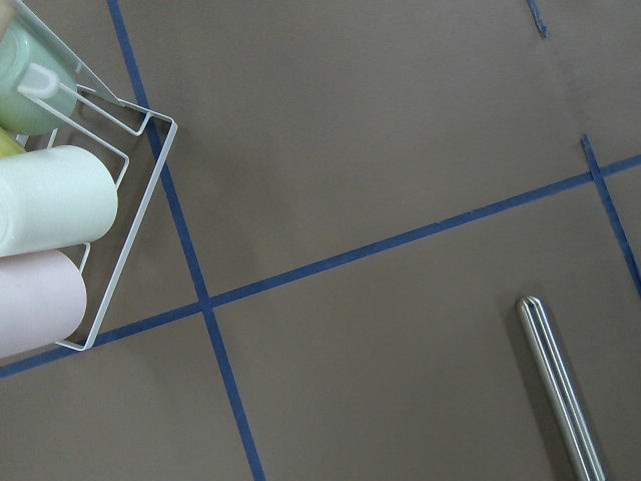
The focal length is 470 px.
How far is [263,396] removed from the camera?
42.8cm

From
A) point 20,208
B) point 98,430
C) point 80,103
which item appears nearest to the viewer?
point 20,208

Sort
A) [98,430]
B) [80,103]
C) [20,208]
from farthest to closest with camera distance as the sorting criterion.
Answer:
[80,103] > [98,430] > [20,208]

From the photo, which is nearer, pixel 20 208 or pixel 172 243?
pixel 20 208

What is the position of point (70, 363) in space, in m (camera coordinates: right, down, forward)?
(-0.229, 0.110, 0.425)

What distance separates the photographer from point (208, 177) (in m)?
0.446

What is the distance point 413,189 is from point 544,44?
0.203 m

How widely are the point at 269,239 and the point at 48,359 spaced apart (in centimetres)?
22.9

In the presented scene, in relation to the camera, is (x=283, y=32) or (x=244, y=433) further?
(x=283, y=32)

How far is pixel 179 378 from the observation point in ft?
1.402

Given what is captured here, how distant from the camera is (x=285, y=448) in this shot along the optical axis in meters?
0.425

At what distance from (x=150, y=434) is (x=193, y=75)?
340 mm

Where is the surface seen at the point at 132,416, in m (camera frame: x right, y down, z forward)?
(-0.171, 0.157, 0.423)

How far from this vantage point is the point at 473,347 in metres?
0.439

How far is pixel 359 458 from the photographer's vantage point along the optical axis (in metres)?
0.426

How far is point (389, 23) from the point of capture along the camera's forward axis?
1.531ft

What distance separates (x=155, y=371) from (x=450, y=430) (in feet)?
0.908

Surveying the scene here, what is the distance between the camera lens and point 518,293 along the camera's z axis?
17.52 inches

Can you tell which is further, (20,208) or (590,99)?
(590,99)

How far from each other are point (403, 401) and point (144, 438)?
238 mm

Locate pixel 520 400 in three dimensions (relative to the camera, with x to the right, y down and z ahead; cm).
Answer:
(18.6, 14.7, 43.5)

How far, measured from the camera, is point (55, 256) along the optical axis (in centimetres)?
33.6

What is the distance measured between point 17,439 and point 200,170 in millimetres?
294
